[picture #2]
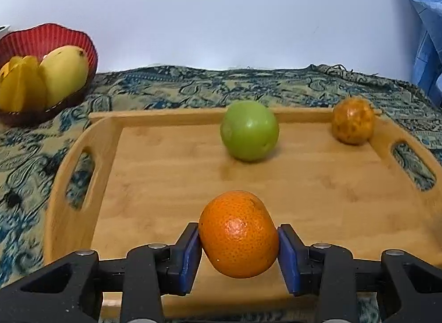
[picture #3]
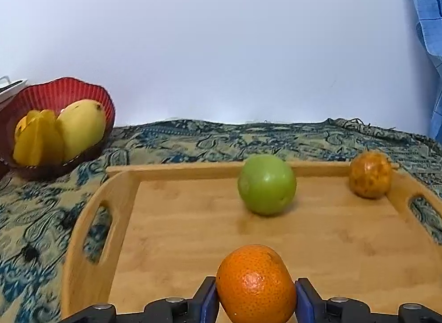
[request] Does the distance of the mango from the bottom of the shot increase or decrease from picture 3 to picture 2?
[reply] increase
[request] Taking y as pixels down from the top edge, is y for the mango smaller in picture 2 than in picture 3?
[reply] yes
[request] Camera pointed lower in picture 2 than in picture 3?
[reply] yes
